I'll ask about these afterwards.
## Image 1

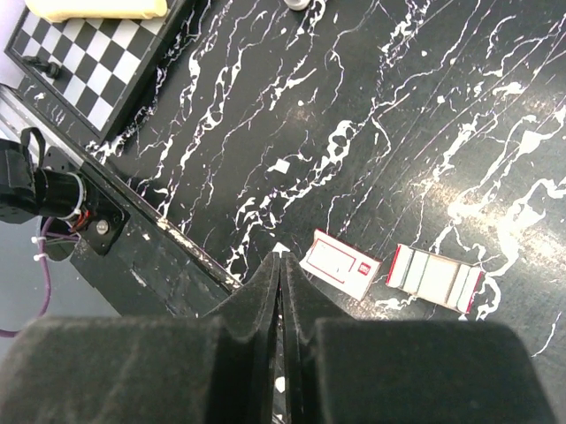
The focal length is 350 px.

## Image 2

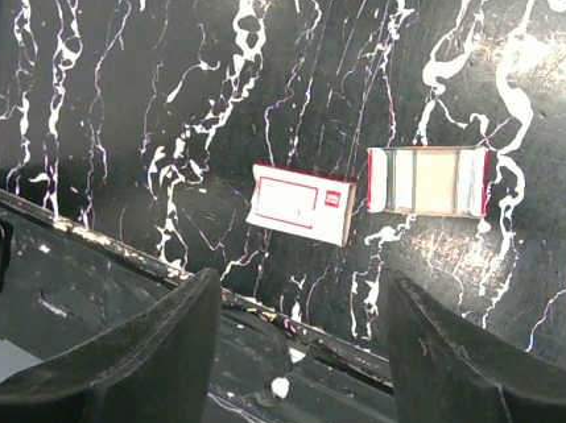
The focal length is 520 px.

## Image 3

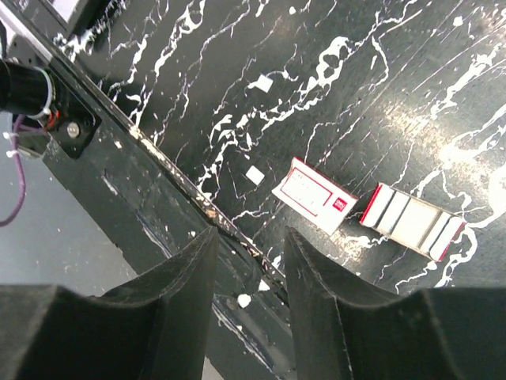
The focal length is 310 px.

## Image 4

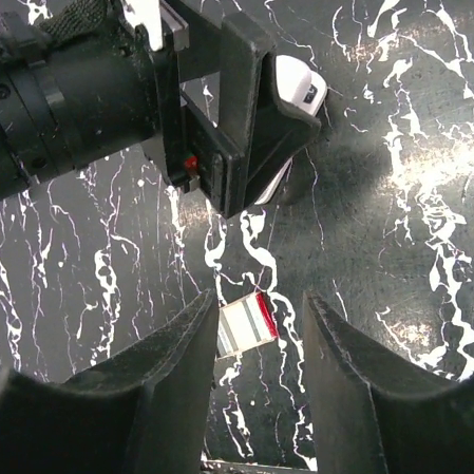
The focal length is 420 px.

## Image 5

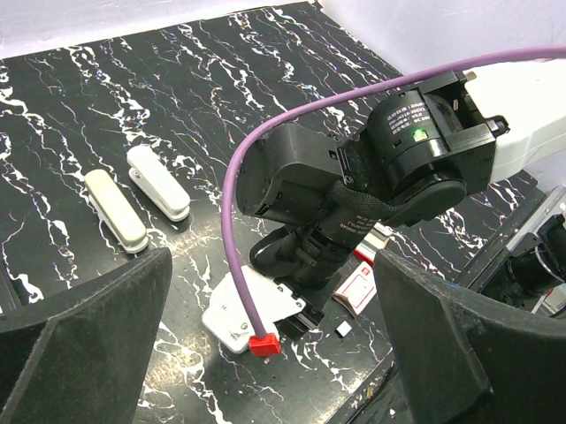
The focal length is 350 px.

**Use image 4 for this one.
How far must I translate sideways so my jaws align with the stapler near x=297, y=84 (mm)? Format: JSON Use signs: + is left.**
{"left_mm": -23}

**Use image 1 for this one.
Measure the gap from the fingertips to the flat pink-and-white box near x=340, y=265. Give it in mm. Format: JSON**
{"value_mm": 181}

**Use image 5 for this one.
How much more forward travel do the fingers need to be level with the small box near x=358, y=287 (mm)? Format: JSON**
{"value_mm": 135}

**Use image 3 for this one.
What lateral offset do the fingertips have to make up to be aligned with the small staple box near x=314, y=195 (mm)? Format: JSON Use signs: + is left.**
{"left_mm": -56}

